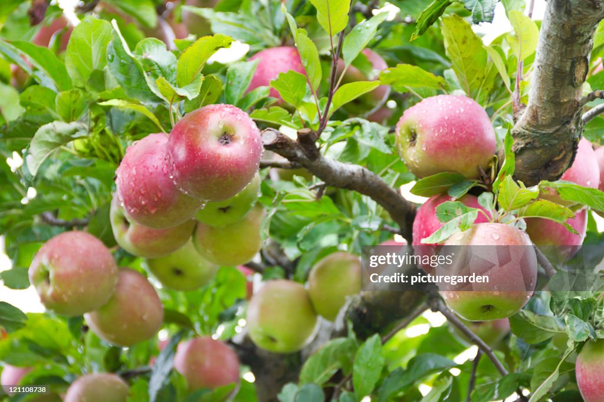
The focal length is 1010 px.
- sensor-to-green leaf near [87, 49] distance: 84.7 cm
- sensor-to-green apple near [74, 273] distance: 87.5 cm
- sensor-to-apple near [445, 137] distance: 75.4 cm
- sensor-to-brown branch near [342, 174] distance: 80.2 cm
